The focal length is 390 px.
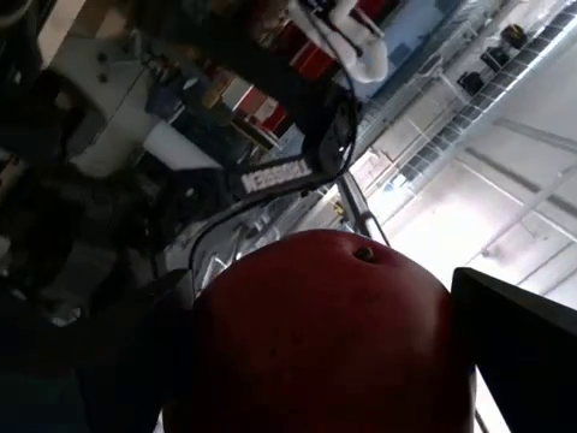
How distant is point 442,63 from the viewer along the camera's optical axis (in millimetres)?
4923

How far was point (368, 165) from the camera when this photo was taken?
16.752 feet

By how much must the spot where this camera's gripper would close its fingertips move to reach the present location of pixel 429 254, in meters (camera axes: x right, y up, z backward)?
(1.240, -0.316, -3.319)

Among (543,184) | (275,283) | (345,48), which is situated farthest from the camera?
(543,184)

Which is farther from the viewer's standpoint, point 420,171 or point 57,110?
point 420,171

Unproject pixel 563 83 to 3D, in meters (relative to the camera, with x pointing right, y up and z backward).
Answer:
(2.376, 1.149, -3.324)

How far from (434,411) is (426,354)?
1.1 centimetres

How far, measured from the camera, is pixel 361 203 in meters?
3.466

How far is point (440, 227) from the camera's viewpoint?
3.514 meters

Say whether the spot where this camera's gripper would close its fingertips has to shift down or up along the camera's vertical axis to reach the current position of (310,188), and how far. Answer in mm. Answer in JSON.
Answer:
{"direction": "up", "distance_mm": 55}

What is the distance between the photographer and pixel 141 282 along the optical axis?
330mm

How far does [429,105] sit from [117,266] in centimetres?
506.4

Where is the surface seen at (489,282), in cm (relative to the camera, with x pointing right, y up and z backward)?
(4.8, -1.6, -9.3)

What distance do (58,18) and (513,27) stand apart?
15.559 feet

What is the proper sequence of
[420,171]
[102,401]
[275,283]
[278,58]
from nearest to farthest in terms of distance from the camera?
1. [102,401]
2. [275,283]
3. [278,58]
4. [420,171]

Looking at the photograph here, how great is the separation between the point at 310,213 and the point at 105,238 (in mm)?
5149

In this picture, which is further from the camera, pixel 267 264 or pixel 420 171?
pixel 420 171

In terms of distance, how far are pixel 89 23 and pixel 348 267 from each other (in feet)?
8.228

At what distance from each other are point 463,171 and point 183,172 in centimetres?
382.8

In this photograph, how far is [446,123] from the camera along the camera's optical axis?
4.175 meters

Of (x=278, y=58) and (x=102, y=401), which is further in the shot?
(x=278, y=58)

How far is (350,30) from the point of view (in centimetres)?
212.9

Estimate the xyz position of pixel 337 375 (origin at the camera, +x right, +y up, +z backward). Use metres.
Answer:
(0.009, -0.031, -0.075)

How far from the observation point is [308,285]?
84 millimetres

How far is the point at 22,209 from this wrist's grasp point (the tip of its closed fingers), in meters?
0.251

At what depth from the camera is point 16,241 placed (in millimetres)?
271

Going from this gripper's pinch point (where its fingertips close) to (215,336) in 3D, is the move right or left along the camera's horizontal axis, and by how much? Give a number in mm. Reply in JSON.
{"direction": "left", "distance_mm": 27}
